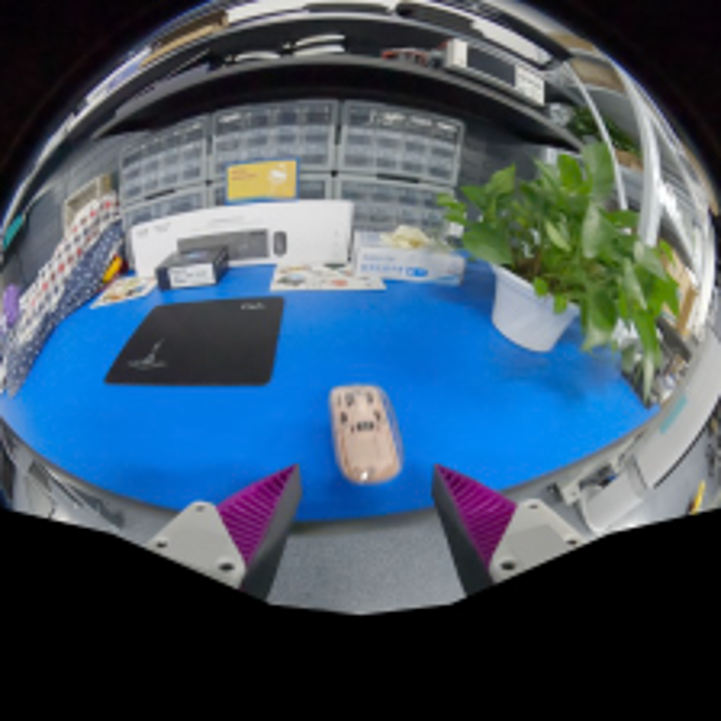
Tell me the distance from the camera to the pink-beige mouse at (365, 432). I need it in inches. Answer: Close to 9.4 inches.
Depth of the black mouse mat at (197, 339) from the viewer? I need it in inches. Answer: It's roughly 13.7 inches from the lens.
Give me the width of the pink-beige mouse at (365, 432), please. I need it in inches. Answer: That'd be about 2.3 inches.
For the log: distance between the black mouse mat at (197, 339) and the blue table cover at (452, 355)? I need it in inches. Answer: About 14.0 inches.
